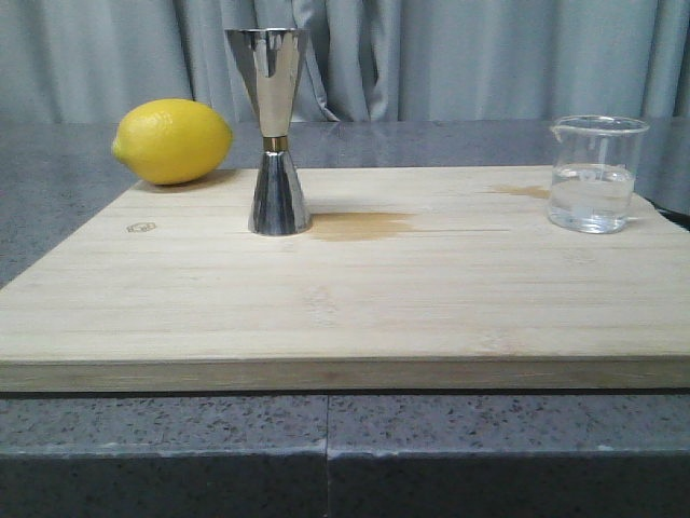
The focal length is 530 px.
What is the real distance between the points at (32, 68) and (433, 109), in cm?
56.9
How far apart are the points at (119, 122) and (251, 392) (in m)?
0.694
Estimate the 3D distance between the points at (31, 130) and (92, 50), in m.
0.143
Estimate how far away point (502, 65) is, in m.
0.727
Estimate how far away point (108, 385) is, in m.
0.207
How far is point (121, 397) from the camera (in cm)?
20.9
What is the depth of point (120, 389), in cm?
20.8
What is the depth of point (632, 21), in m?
0.708
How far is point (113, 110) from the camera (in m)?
0.779
